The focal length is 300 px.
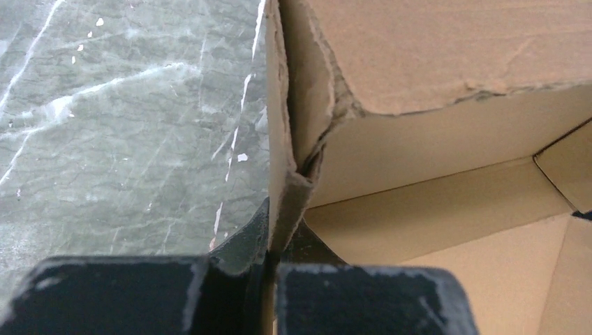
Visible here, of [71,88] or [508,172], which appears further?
[508,172]

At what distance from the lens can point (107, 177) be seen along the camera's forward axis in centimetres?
20.3

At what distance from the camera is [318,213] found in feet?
0.67

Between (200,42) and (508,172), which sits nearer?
(200,42)

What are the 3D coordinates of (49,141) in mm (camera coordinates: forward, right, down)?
(191, -157, -18)

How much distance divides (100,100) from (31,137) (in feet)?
0.15

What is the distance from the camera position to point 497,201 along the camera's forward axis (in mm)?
237

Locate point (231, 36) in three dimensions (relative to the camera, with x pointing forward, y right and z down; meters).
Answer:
(0.221, -0.047, -0.098)

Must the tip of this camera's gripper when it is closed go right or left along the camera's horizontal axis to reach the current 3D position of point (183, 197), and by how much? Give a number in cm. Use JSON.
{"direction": "left", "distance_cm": 7.6}

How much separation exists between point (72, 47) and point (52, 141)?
0.06 metres

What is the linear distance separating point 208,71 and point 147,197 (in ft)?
0.33

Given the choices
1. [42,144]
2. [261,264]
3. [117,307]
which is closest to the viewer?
[117,307]

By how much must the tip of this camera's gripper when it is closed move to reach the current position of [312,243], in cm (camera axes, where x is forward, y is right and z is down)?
(-6.0, 1.1, 0.5)

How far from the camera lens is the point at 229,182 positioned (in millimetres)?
229

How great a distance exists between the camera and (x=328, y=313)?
31 millimetres

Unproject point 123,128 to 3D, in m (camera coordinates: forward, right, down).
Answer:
(0.204, -0.116, -0.028)

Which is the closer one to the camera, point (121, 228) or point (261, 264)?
point (261, 264)

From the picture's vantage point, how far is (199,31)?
0.21 metres

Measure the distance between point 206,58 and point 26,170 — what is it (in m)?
0.14

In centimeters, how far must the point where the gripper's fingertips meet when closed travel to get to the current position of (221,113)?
10.6

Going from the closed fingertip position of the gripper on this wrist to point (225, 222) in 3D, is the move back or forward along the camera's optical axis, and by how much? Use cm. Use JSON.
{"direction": "forward", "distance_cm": 8.2}

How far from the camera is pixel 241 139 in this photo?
22.9 cm

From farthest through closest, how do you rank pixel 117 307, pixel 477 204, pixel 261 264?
pixel 477 204
pixel 261 264
pixel 117 307

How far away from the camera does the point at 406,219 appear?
0.22 m

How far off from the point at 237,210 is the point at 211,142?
5.5cm

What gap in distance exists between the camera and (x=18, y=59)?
18.2 cm

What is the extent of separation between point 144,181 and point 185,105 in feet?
0.20
